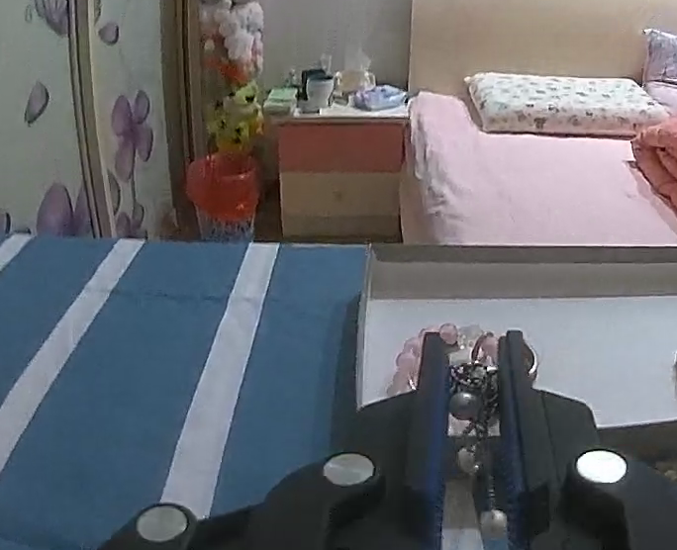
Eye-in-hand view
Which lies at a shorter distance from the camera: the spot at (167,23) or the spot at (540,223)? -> The spot at (540,223) is in front.
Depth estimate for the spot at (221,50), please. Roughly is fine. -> I'd estimate 7 feet.
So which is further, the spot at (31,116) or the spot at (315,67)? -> The spot at (315,67) is more distant.
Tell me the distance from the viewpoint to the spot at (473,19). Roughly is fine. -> About 7 feet.
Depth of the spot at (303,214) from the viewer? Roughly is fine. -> 7 feet from the camera.
